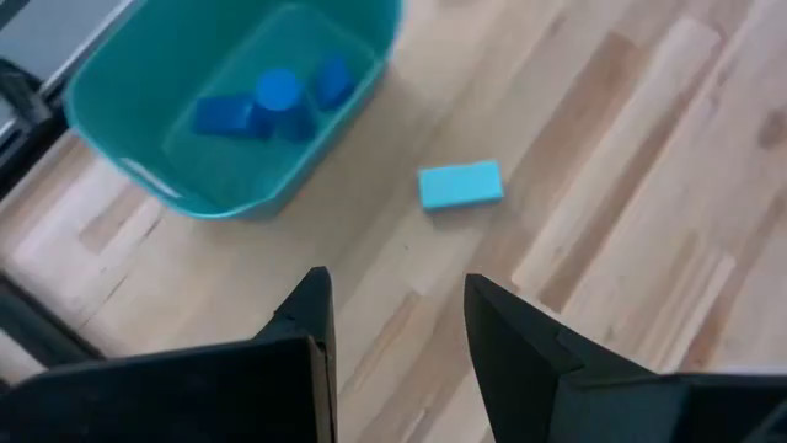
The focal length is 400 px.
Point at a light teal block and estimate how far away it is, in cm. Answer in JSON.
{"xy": [459, 186], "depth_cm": 30.0}
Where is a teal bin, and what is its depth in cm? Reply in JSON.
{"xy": [123, 129], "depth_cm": 27.7}
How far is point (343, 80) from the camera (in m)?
0.30
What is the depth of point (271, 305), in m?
0.30
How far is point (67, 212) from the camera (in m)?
0.31
